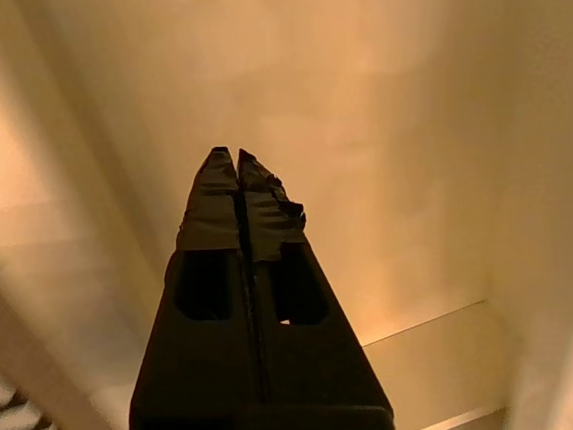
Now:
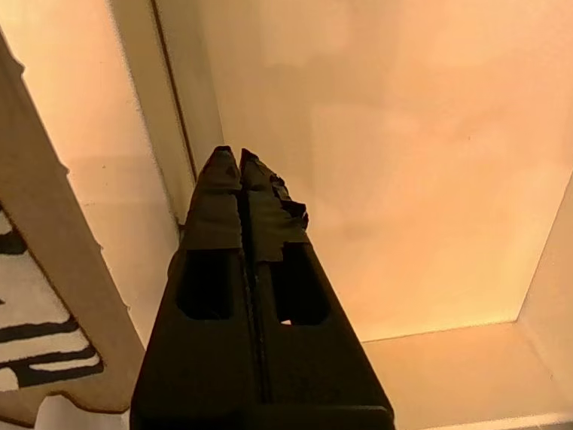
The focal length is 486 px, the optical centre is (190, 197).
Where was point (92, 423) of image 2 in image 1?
out of view
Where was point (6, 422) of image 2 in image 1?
out of view
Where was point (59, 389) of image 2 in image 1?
out of view
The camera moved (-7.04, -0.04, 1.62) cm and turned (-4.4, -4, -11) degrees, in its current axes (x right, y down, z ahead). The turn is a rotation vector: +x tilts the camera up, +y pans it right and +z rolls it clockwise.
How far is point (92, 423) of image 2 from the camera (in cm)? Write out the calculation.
Match in image 1: out of view, so can't triangulate
Estimated depth ≈ 87.9 cm
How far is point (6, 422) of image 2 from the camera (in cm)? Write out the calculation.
Match in image 1: out of view, so can't triangulate
Estimated depth ≈ 84.8 cm
